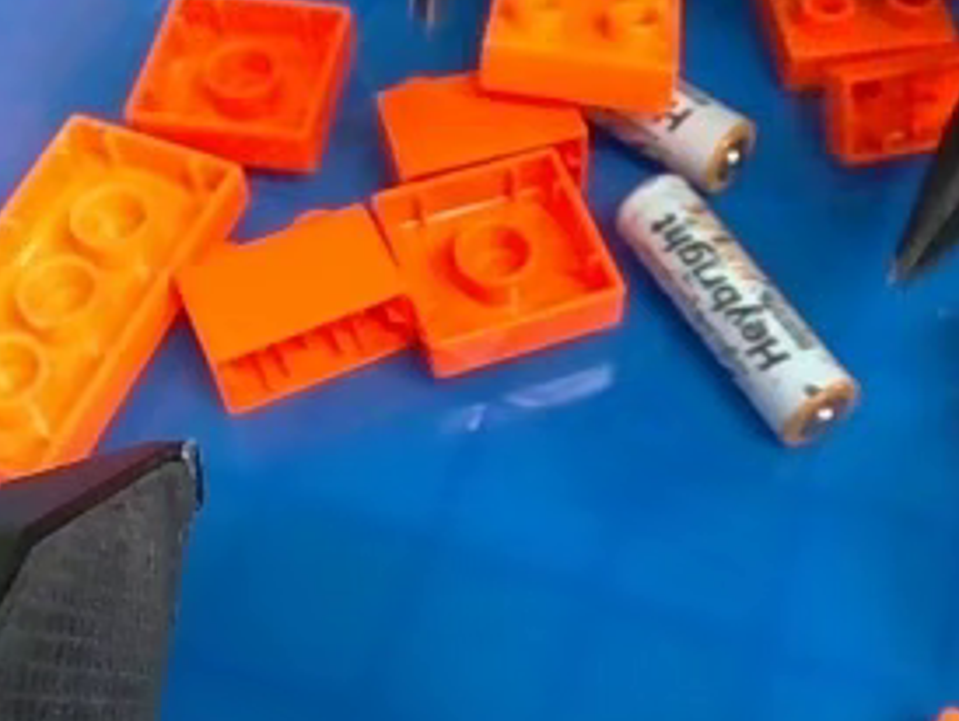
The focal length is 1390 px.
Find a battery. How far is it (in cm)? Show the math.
Position in the image: (750, 327)
Opposite edges: (640, 190), (830, 424)
Apparent size = √((830 − 640)² + (424 − 190)²) = 301 px
Actual size ≈ 4.7 cm
Depth = focal length × actual size ÷ apparent size = 1390 × 4.7 ÷ 301 = 21.7 cm
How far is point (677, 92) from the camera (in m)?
0.229
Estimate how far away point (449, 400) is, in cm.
21.1
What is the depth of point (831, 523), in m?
0.202
